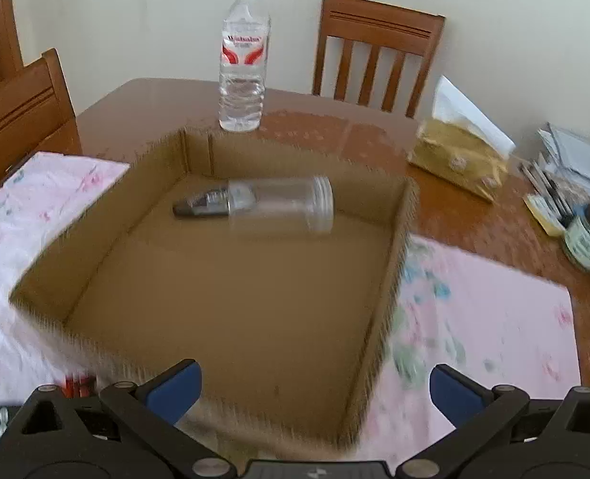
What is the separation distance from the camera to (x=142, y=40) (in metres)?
1.230

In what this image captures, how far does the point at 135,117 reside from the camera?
52.4 cm

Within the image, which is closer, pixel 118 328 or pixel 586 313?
pixel 118 328

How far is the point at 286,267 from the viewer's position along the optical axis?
311 mm

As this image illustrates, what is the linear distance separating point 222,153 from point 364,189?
0.152 metres

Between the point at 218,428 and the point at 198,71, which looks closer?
the point at 218,428

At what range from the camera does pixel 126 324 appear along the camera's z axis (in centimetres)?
25.7

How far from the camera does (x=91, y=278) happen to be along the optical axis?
281 millimetres

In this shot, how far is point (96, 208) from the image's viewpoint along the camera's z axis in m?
0.270

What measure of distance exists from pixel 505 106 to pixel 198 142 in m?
1.137

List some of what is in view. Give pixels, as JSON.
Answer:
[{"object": "clear plastic jar", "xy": [280, 204]}]

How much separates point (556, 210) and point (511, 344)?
0.268m

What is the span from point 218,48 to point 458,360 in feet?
4.367

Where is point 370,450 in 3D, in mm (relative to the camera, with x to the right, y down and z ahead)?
(52, 147, 213)

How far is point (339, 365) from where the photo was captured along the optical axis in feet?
0.805

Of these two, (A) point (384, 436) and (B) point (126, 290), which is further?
(B) point (126, 290)

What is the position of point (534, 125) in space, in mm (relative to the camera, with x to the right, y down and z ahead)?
(855, -445, 1029)

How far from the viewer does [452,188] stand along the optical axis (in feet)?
1.448
